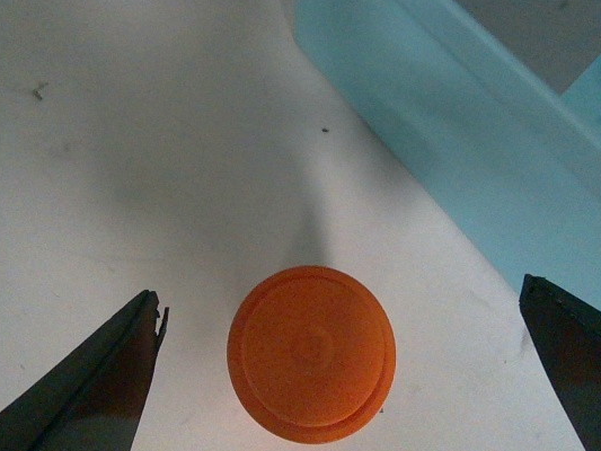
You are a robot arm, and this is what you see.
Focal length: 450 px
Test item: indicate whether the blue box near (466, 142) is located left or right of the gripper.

right

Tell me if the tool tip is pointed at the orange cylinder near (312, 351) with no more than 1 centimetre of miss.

no

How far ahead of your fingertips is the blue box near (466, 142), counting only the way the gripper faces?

9 centimetres

